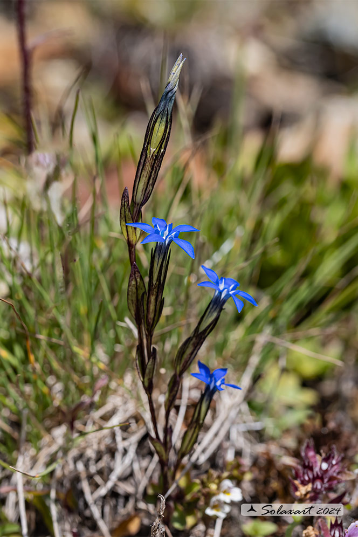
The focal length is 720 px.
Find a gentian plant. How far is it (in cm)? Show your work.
Pixel: (155, 287)
Edge pixels: (168, 488), (174, 64)
Apparent size = sqrt((174 - 168)^2 + (488 - 64)^2) = 424 px
Physical size ≈ 7.3 cm
Distance = focal length * physical size / apparent size = 720 * 7.3 / 424 = 12.4 cm
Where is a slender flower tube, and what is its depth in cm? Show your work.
Pixel: (160, 262)
Edge pixels: (148, 334), (164, 220)
Apparent size = sqrt((164 - 148)^2 + (334 - 220)^2) = 115 px
Physical size ≈ 1.9 cm
Distance = focal length * physical size / apparent size = 720 * 1.9 / 115 = 11.9 cm
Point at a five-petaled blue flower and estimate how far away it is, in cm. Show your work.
Pixel: (166, 234)
Edge pixels: (127, 224), (193, 248)
Apparent size = sqrt((193 - 127)^2 + (248 - 224)^2) = 70 px
Physical size ≈ 1.2 cm
Distance = focal length * physical size / apparent size = 720 * 1.2 / 70 = 12.3 cm
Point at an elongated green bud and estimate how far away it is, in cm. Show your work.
Pixel: (155, 143)
Edge pixels: (134, 220), (179, 55)
Apparent size = sqrt((179 - 134)^2 + (220 - 55)^2) = 171 px
Physical size ≈ 2.8 cm
Distance = focal length * physical size / apparent size = 720 * 2.8 / 171 = 11.8 cm
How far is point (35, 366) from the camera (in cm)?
16.2
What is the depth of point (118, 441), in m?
0.162
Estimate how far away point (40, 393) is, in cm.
16.1
